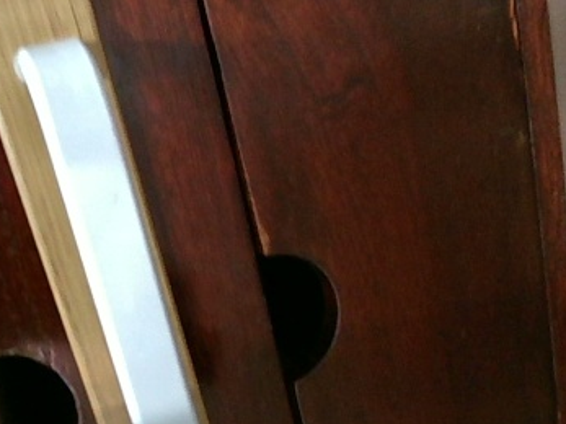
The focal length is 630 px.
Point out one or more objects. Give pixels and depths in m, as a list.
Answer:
- white bar handle (121, 346): 0.133 m

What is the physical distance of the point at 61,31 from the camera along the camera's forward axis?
0.145m

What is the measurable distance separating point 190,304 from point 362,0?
0.315 feet

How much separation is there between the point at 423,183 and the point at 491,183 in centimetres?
2.6

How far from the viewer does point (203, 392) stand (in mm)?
179

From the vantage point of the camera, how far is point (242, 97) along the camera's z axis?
169mm

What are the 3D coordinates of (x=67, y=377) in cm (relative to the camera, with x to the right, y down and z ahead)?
(-5.8, 4.4, 16.2)

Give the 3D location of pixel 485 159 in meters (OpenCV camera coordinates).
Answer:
(0.063, -0.016, 0.207)

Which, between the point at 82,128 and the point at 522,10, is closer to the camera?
the point at 82,128

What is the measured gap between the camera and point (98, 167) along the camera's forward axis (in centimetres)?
12.4

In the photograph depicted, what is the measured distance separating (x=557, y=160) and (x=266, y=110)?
105 millimetres

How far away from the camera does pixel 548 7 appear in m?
0.206

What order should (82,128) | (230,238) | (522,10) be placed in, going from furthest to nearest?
1. (522,10)
2. (230,238)
3. (82,128)

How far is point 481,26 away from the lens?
0.646 ft

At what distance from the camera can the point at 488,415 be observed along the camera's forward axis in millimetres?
229

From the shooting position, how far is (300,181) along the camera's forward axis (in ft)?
0.594

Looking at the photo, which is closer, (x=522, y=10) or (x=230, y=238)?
(x=230, y=238)

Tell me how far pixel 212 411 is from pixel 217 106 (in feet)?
0.287
